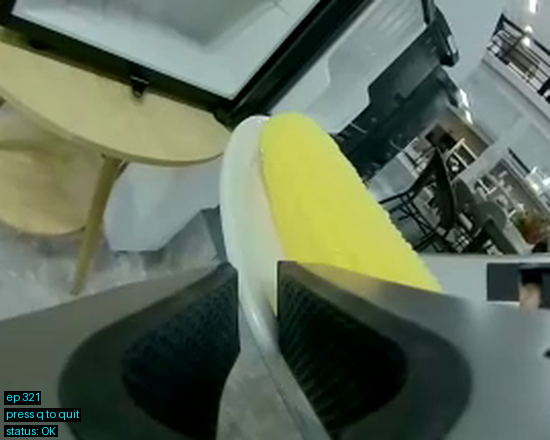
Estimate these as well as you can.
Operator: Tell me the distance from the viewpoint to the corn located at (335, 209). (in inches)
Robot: around 5.2 in
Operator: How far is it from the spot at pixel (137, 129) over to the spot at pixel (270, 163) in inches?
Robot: around 12.4 in
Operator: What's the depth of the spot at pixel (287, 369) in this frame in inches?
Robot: around 4.6 in
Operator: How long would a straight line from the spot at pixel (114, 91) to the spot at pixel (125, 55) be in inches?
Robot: around 2.1 in
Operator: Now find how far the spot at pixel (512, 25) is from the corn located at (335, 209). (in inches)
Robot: around 255.1 in
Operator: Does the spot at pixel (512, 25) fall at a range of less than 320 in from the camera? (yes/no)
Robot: yes
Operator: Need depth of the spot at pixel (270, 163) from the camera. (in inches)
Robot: around 5.5 in
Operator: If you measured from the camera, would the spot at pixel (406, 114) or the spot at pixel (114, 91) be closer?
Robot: the spot at pixel (114, 91)
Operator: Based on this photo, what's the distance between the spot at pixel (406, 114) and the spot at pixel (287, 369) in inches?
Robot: around 75.4 in
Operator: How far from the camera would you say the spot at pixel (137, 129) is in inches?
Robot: around 14.9 in
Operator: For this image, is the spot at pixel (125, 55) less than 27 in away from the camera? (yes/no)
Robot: yes
